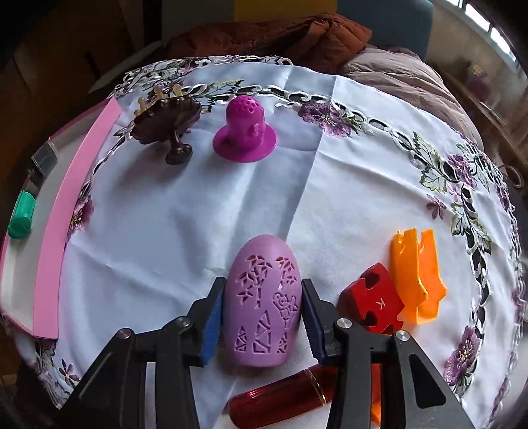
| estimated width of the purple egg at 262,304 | 0.041 m |
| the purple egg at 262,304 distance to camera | 0.094 m |
